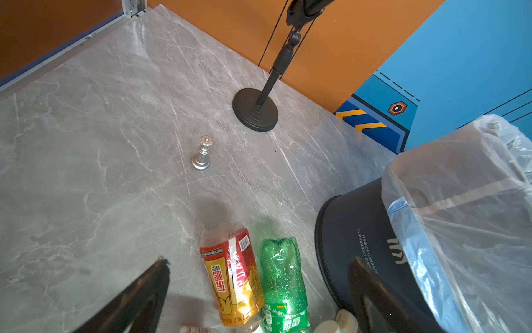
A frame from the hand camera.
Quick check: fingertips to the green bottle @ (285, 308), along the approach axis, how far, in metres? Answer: 0.071 metres or so.
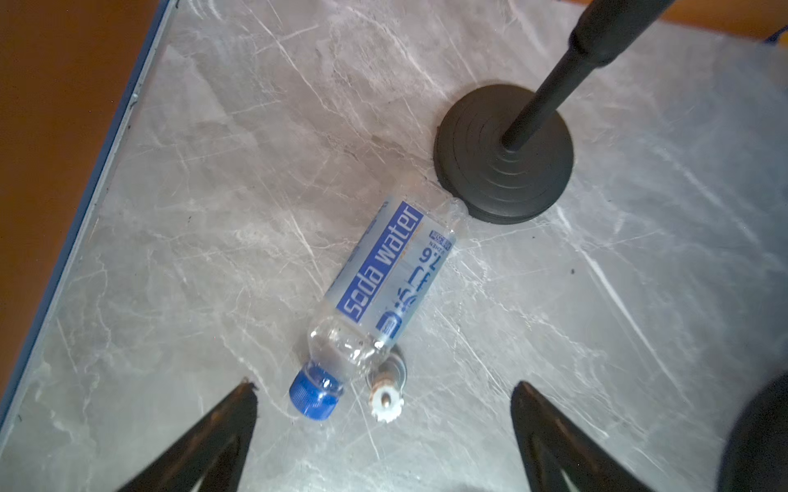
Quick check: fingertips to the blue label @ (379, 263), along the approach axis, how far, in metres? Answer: 0.086 metres or so.
